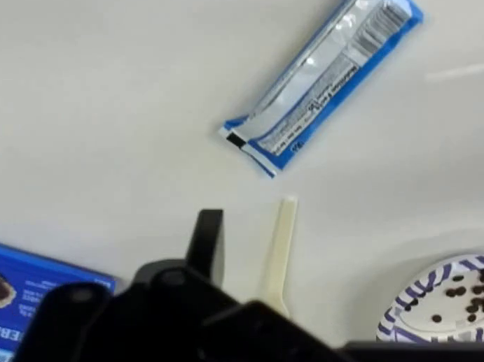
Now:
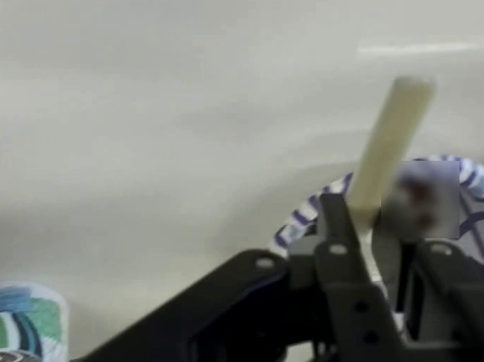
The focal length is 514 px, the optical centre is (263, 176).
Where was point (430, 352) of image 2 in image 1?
on the gripper
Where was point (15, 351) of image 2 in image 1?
out of view
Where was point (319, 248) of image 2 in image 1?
on the gripper
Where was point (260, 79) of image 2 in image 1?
[364, 214]
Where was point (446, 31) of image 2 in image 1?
out of view
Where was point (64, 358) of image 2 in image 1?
out of view
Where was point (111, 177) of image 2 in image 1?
[268, 283]
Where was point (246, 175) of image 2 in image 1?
[359, 272]
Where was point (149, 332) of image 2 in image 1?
on the gripper
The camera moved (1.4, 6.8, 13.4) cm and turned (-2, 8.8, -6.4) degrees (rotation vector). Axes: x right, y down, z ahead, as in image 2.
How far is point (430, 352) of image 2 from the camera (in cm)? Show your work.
Same point in image 1: it moves with the camera, so can't triangulate
Depth: about 9.5 cm
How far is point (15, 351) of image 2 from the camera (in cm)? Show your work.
Same point in image 1: out of view, so can't triangulate
Depth: about 26.7 cm
